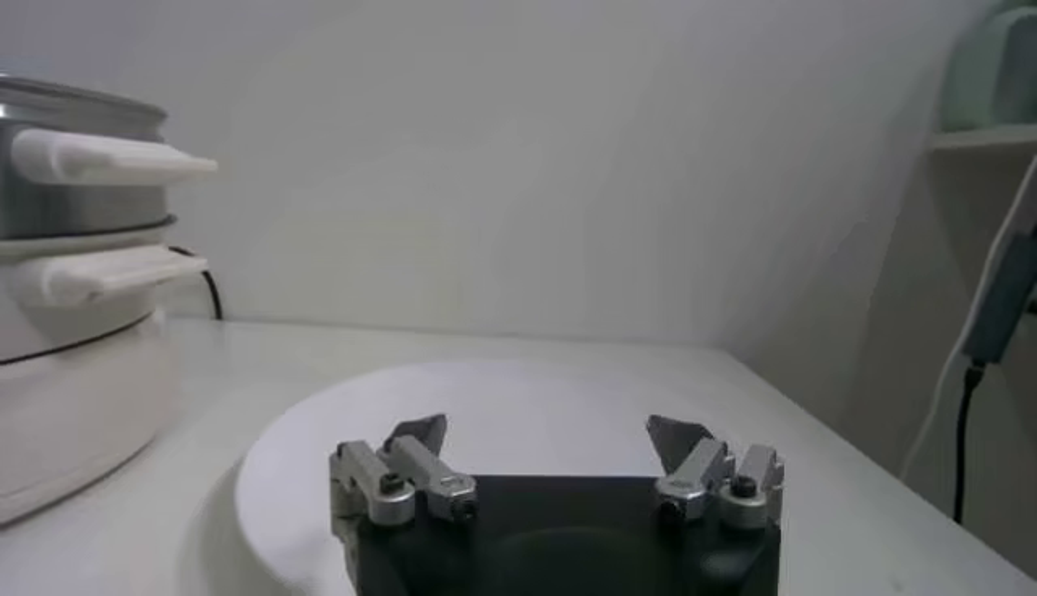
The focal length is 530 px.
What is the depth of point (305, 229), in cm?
62.0
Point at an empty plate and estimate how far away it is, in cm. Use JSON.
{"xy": [486, 421], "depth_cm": 42.3}
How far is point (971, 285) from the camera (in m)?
0.678
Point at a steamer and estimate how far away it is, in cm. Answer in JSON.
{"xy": [80, 164], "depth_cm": 24.5}
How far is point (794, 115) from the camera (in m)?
0.614
